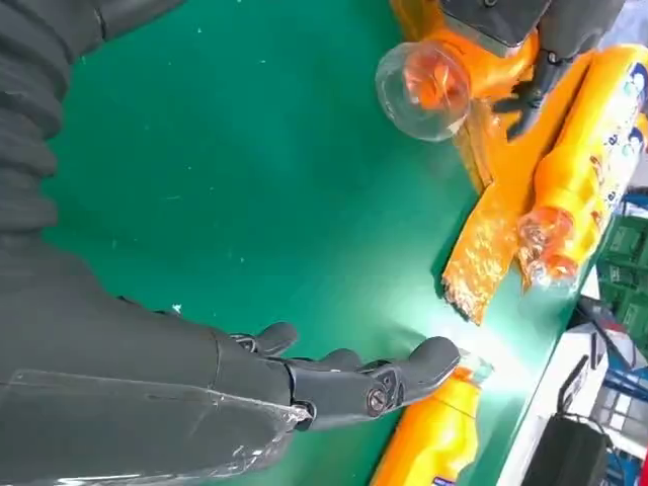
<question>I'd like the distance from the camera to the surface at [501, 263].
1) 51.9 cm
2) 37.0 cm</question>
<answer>1) 51.9 cm</answer>
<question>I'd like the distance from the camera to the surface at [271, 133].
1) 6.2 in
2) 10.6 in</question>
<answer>2) 10.6 in</answer>
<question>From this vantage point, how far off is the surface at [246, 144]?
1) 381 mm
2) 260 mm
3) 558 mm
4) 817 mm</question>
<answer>2) 260 mm</answer>
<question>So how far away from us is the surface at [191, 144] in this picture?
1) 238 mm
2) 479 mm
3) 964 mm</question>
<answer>1) 238 mm</answer>
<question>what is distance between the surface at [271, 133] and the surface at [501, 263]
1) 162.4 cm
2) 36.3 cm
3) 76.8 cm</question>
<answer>2) 36.3 cm</answer>
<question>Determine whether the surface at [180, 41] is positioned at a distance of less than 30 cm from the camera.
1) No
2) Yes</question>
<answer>2) Yes</answer>
